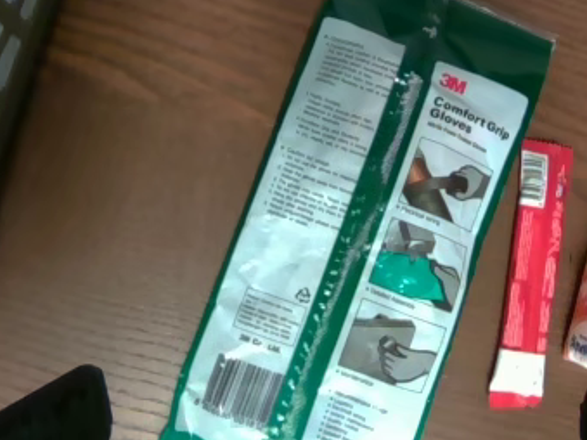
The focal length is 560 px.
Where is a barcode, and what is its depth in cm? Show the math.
Position in the image: (243, 387)
Edge pixels: (210, 381), (272, 403)
Size in pixels = √((272 − 210)² + (403 − 381)²) = 66 px
Real size ≈ 3.5 cm
Depth = focal length × real size ÷ size in pixels = 560 × 3.5 ÷ 66 = 29.7 cm
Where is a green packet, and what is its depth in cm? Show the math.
Position in the image: (321, 349)
Edge pixels: (247, 205), (466, 287)
Size in pixels = √((466 − 247)² + (287 − 205)²) = 234 px
Real size ≈ 13.1 cm
Depth = focal length × real size ÷ size in pixels = 560 × 13.1 ÷ 234 = 31.4 cm
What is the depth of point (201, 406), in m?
0.298
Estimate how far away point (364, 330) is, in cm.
30.8
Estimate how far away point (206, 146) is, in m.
0.318
